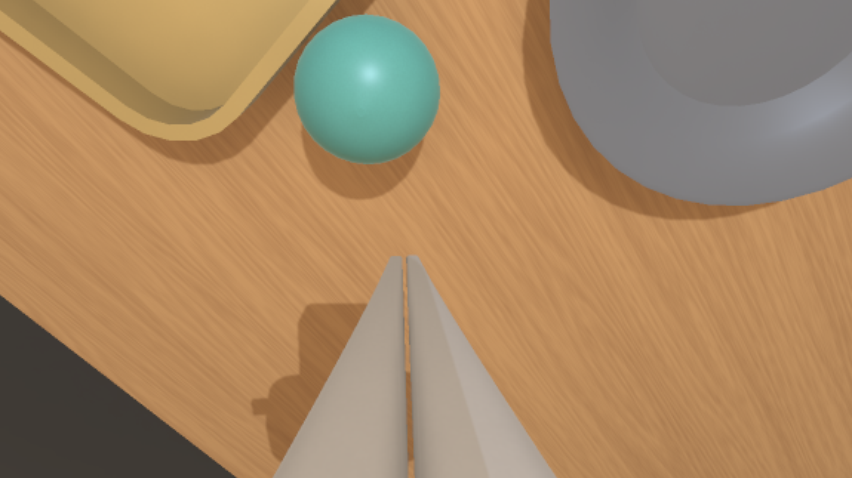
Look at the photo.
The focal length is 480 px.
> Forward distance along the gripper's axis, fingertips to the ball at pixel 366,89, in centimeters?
7.5
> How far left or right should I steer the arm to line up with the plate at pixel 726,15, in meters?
right by 0.135
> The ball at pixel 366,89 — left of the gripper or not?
Yes
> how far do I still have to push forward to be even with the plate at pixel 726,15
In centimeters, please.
12.2
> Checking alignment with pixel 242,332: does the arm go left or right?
left
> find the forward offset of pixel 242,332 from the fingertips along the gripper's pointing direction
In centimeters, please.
13.7
